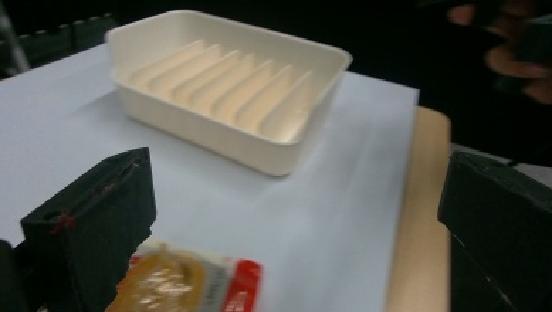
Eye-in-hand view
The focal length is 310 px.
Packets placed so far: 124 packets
How far does the camera sit from pixel (163,253)? In cm, please. Format: JSON
Answer:
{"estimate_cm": 21.5}
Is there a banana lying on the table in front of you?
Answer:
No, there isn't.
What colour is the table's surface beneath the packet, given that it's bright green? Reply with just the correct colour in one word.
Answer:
White
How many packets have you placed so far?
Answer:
I have placed 124 packets so far.
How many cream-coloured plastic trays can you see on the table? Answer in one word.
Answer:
One
Is the snack packet near (182,285) more distant from the camera than 8 cm? Format: JSON
Answer:
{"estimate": true}
